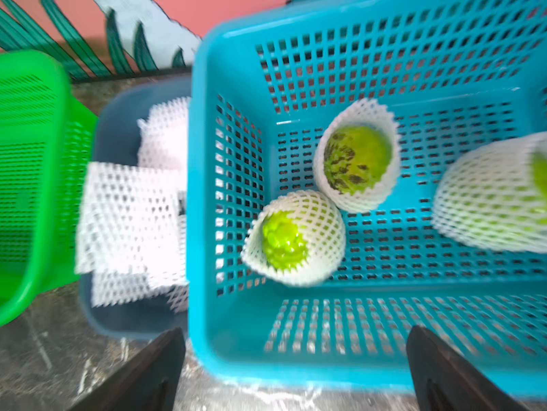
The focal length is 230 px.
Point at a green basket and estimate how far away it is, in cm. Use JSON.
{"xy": [31, 127], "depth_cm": 33.9}
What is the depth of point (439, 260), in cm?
23.4
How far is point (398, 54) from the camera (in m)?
0.217
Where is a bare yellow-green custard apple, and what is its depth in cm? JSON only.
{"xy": [357, 150], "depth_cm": 19.5}
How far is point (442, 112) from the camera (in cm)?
25.9
